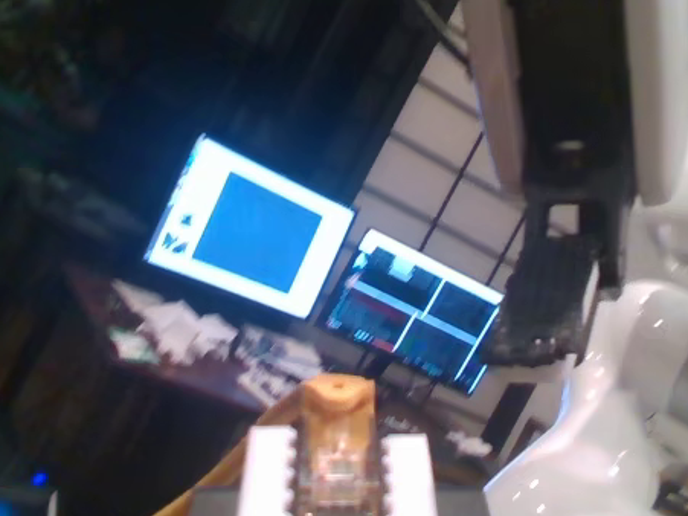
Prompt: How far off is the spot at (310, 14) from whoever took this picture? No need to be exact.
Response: 2.9 metres

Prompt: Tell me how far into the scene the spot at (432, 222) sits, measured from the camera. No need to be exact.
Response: 3.1 metres

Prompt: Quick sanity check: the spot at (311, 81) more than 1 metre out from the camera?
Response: yes

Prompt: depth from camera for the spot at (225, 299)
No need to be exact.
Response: 2.1 metres

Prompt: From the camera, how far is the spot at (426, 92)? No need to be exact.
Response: 3.0 metres

